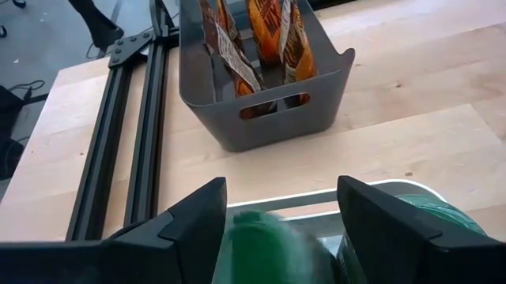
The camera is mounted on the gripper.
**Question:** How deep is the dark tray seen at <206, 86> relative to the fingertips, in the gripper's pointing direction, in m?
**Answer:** Roughly 0.209 m.

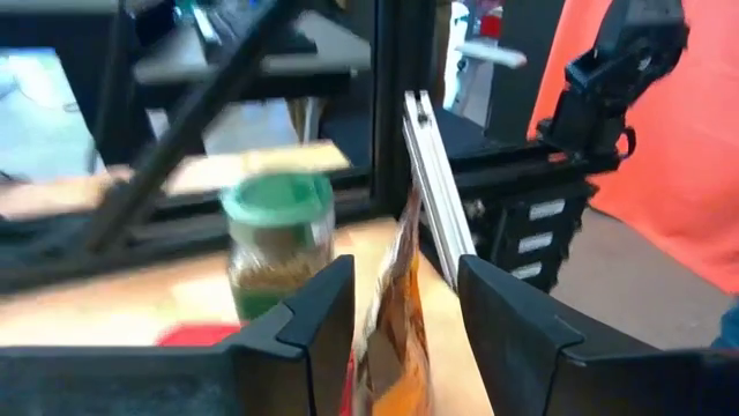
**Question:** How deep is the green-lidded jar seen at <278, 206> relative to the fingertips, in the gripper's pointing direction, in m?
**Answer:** Roughly 0.043 m.

